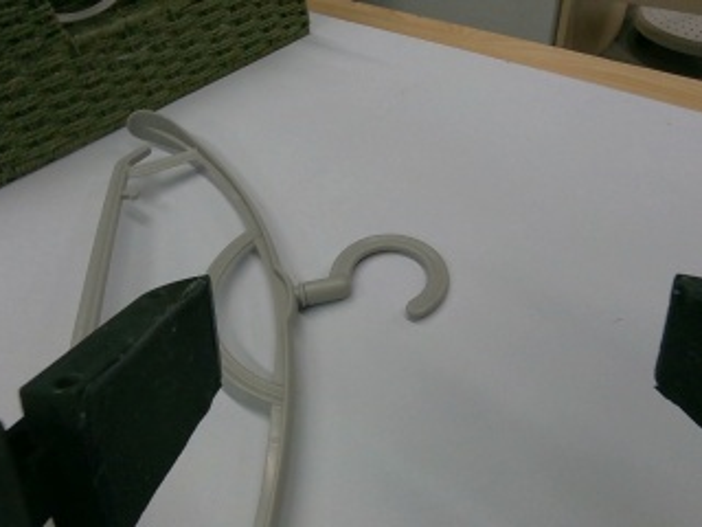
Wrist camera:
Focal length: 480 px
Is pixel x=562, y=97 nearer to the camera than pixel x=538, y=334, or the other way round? pixel x=538, y=334
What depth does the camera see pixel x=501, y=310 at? around 23.8 cm
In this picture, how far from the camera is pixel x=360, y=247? around 27.7 cm
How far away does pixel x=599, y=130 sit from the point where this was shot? around 33.2 cm
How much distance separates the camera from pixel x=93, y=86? around 38.8 cm
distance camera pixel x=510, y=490 around 18.0 cm
